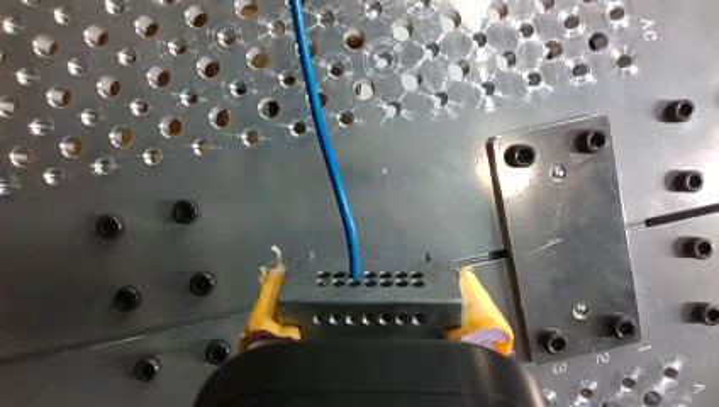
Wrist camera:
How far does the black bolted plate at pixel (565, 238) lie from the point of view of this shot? 0.219m.
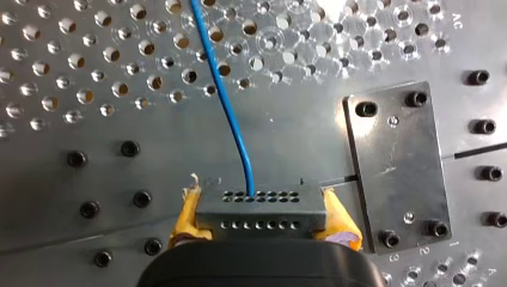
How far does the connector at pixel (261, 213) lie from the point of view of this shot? 0.109m.
